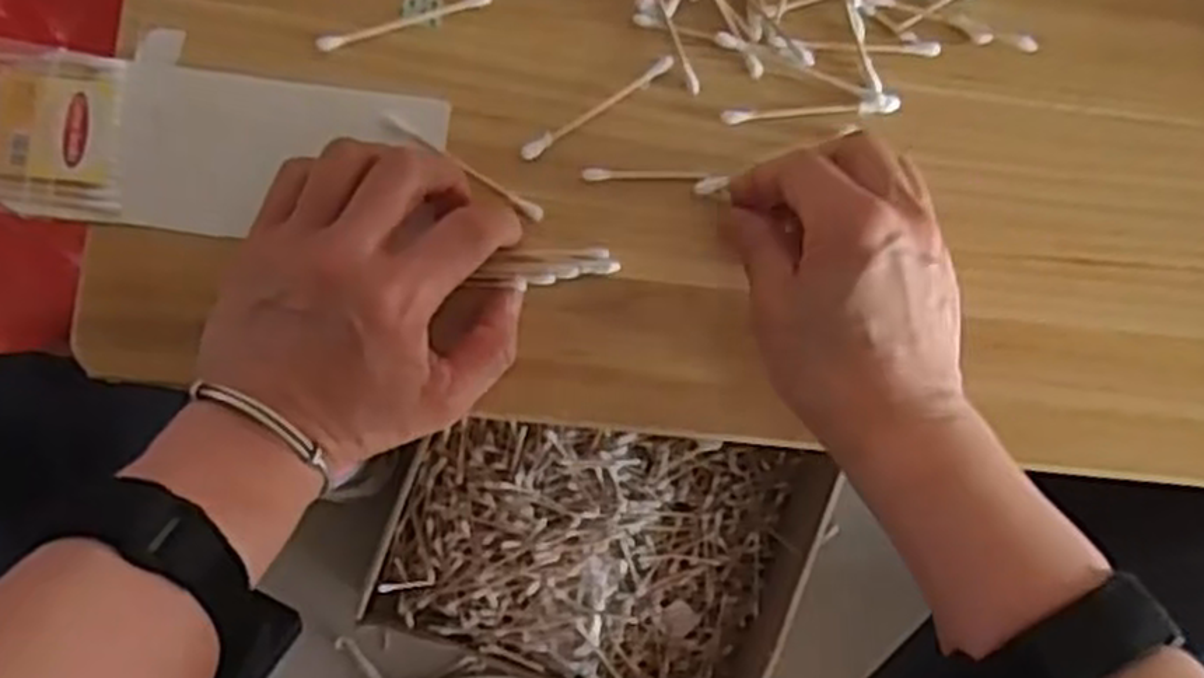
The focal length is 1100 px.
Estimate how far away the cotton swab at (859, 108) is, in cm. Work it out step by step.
Opposite edges: (721, 115), (902, 102)
True size: about 7.5 cm
Apparent size = sqrt((902 - 721)^2 + (115 - 102)^2) = 181 px
Distance from the camera = focal length * true size / apparent size = 1100 * 7.5 / 181 = 45.6 cm
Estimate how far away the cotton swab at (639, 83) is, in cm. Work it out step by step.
Opposite edges: (521, 157), (675, 59)
True size: about 7.4 cm
Apparent size = sqrt((675 - 521)^2 + (157 - 59)^2) = 183 px
Distance from the camera = focal length * true size / apparent size = 1100 * 7.4 / 183 = 44.5 cm
